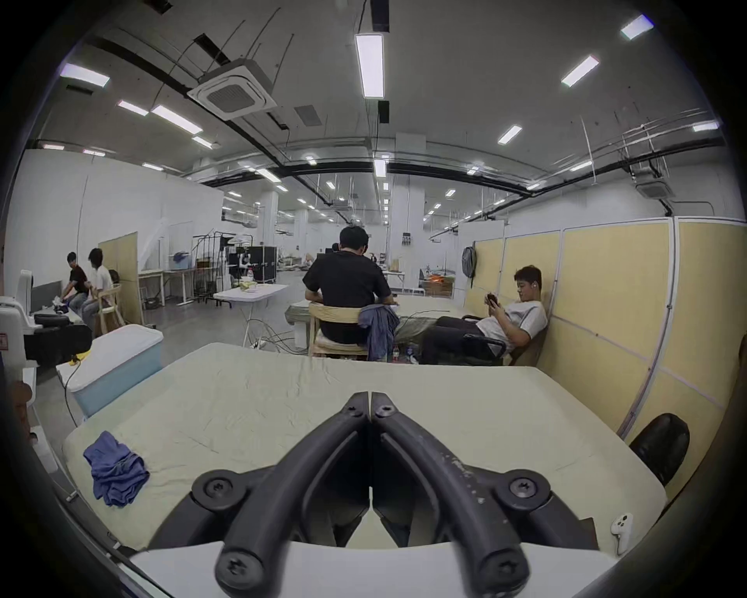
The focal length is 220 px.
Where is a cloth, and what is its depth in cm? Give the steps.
Pixel: (377, 318)
Edges: (374, 304), (387, 355)
Apparent size = √((387 - 374)² + (355 - 304)²) = 53 px
Actual size ≈ 33.3 cm
Distance from the camera = focal length · actual size / apparent size = 220 · 33.3 / 53 = 138.2 cm
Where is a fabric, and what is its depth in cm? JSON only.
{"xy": [348, 279], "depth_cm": 133.4}
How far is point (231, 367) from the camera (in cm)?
88.5
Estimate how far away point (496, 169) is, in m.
5.676
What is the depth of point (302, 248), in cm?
755.8
